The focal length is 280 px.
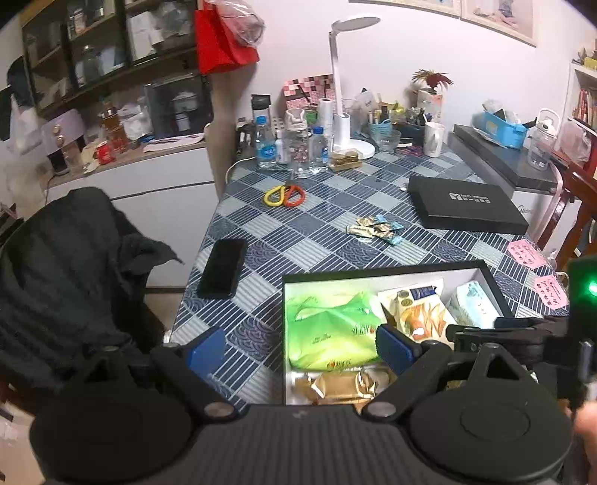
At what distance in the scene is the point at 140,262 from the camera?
53.0 cm

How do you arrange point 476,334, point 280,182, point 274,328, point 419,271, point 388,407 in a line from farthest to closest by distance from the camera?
point 280,182
point 274,328
point 419,271
point 476,334
point 388,407

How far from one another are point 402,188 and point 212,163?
63.0cm

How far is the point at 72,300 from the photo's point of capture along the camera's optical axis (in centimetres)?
37.2

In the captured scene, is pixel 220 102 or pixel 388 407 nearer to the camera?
pixel 388 407

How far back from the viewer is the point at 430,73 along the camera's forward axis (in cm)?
83.9

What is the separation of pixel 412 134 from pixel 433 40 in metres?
0.508

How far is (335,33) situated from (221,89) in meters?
0.483

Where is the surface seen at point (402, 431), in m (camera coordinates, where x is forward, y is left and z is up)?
(0.052, -0.024, -0.039)

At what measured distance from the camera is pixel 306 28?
837 millimetres

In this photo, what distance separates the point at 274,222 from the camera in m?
0.652

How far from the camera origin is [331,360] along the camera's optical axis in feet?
1.099

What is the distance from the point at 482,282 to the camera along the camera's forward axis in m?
0.359

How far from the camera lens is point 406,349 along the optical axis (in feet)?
0.322

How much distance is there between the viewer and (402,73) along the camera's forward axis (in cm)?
95.2

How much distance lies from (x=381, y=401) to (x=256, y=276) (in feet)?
1.573

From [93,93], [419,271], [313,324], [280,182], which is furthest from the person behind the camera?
[93,93]

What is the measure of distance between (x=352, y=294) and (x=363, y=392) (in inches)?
5.37

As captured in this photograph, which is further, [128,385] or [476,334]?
[476,334]

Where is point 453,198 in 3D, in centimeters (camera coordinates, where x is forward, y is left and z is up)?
(63.0, -40.2, 16.4)

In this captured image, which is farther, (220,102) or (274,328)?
(220,102)

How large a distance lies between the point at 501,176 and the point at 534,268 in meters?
0.489

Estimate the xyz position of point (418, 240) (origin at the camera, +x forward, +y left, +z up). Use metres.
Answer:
(0.578, -0.264, 0.047)
